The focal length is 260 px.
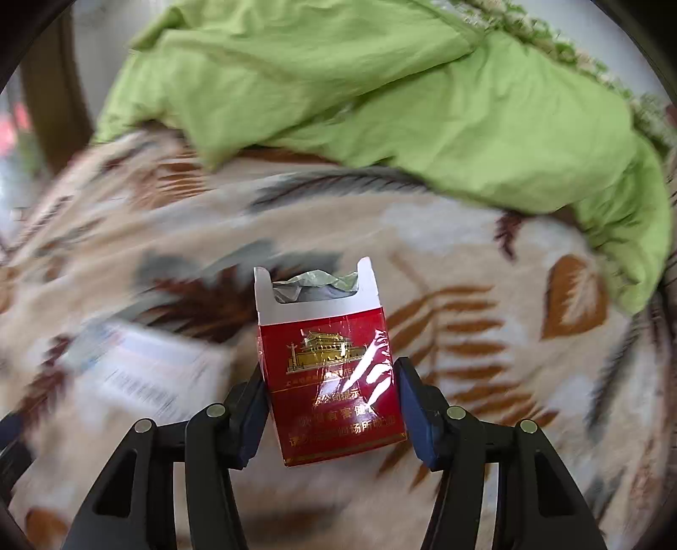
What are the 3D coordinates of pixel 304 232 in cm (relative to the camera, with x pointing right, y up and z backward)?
(-2.3, 4.6, -19.7)

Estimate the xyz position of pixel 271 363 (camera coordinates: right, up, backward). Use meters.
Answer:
(-0.024, -0.028, -0.097)

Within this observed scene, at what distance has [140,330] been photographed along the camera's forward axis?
0.137 m

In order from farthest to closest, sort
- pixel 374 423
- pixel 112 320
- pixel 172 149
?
pixel 172 149 → pixel 112 320 → pixel 374 423

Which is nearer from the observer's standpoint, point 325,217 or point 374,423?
point 374,423

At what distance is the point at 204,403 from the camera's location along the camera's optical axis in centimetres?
11.3

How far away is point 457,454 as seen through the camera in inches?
2.14

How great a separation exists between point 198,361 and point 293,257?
0.317 ft

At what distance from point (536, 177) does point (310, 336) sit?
276 mm

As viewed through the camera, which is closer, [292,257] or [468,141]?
[292,257]

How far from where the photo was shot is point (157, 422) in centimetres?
10.4

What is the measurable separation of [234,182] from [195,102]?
106 millimetres

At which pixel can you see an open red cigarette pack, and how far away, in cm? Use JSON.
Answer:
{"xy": [329, 381], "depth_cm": 9.7}

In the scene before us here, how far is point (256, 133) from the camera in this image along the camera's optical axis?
21.5 centimetres

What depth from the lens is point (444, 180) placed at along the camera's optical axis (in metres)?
0.232

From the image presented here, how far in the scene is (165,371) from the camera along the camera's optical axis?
0.120 m

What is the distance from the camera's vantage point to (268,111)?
0.201m

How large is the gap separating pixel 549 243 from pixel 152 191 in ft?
1.511
